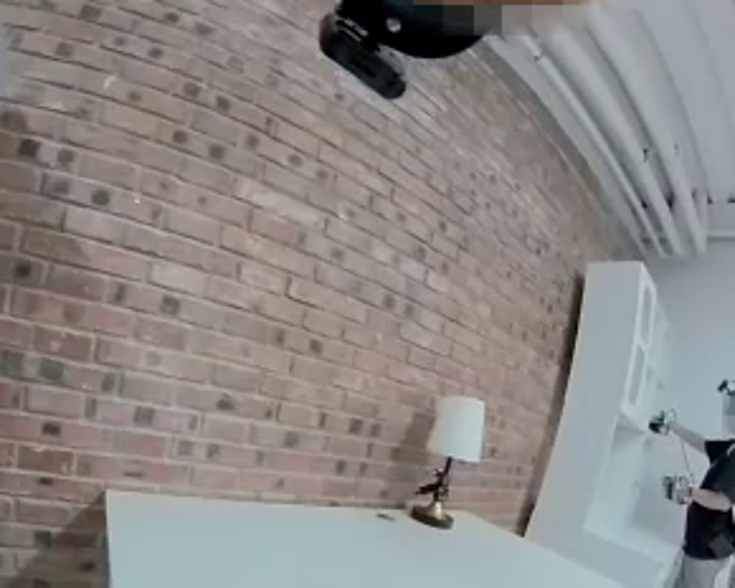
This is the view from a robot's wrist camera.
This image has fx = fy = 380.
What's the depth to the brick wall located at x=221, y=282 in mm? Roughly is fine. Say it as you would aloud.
seven hundred ninety-seven millimetres

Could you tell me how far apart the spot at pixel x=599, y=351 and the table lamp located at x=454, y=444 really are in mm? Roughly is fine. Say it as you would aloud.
one thousand seventeen millimetres

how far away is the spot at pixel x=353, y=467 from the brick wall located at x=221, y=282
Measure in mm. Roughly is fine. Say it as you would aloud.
six hundred thirteen millimetres

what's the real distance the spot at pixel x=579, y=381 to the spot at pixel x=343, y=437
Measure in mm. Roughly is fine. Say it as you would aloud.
one thousand two hundred thirty-seven millimetres

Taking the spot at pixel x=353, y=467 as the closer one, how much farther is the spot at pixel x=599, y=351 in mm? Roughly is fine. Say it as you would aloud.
six hundred seventy-seven millimetres

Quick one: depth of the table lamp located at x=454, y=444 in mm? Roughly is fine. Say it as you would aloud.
one thousand forty-five millimetres

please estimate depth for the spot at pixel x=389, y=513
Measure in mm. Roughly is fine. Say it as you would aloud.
one thousand four millimetres

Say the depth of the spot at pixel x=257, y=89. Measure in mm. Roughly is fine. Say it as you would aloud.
eight hundred ninety-eight millimetres

